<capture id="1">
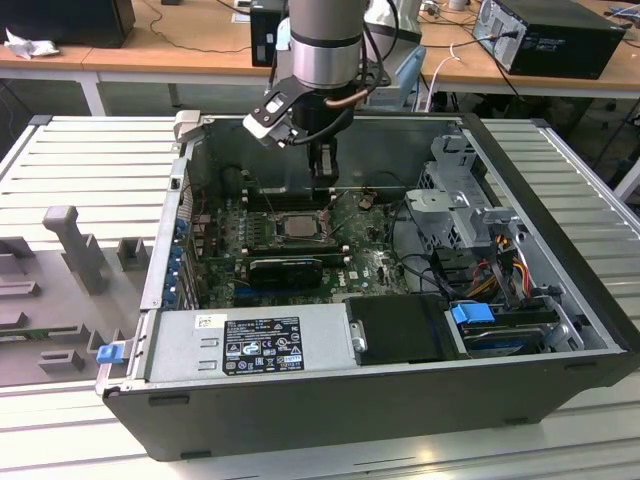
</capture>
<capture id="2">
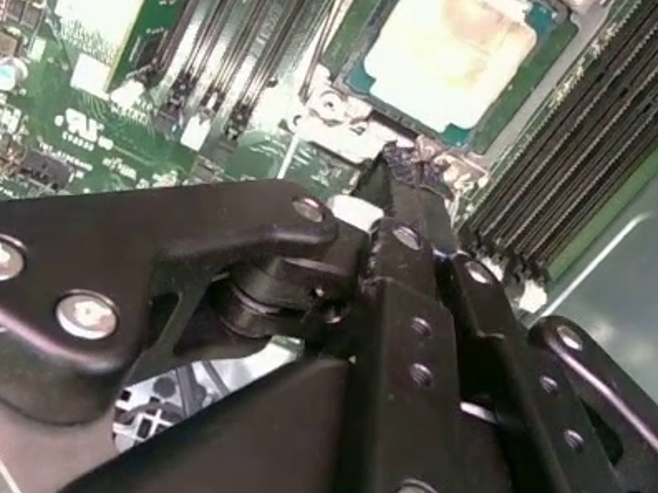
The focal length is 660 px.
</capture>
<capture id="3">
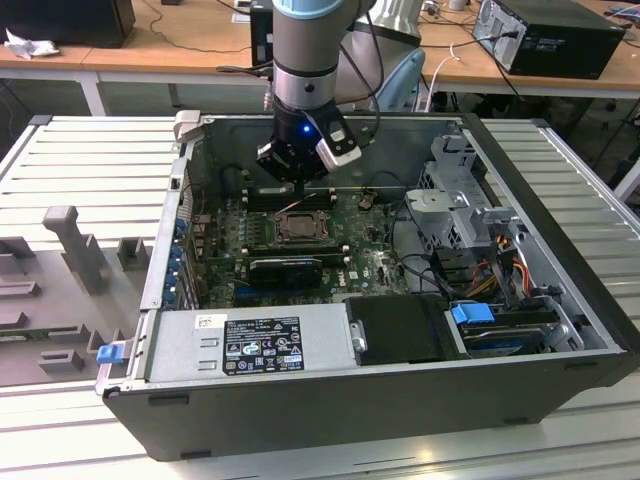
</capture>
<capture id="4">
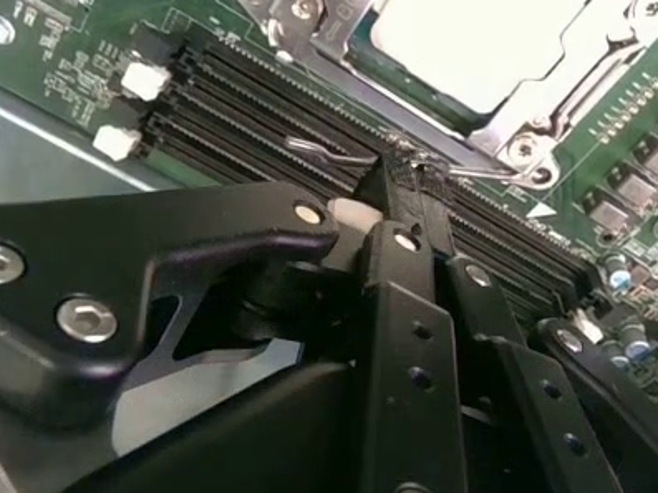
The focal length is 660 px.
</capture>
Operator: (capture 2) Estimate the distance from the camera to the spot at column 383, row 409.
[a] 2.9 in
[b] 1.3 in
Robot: a
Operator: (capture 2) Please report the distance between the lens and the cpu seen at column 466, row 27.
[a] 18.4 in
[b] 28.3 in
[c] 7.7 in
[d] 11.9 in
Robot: c
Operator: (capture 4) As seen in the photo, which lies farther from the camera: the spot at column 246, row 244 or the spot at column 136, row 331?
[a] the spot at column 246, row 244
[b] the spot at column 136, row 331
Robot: a
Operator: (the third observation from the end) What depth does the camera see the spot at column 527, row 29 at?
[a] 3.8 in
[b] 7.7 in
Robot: b
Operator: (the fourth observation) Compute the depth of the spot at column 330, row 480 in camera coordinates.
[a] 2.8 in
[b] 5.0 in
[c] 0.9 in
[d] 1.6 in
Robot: a
